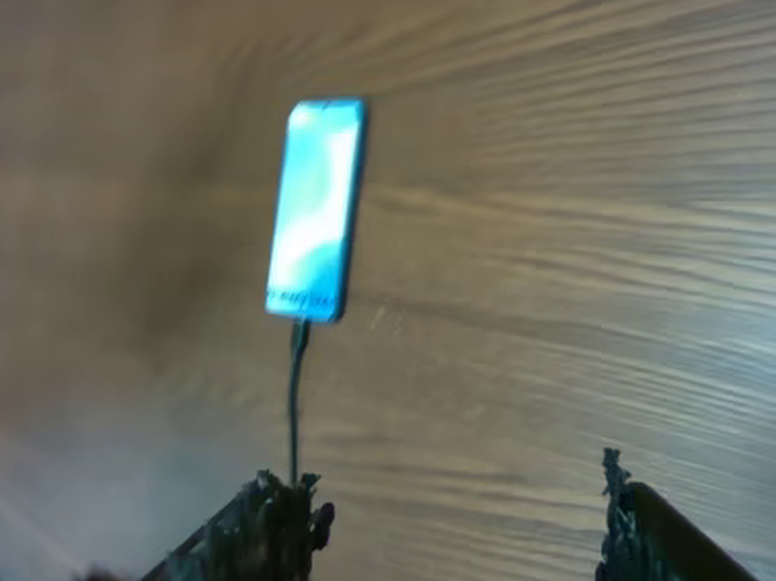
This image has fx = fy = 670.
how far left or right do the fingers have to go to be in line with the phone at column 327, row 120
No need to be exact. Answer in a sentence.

It's 103 mm to the left.

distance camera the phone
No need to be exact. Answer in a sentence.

It's 486 mm away.

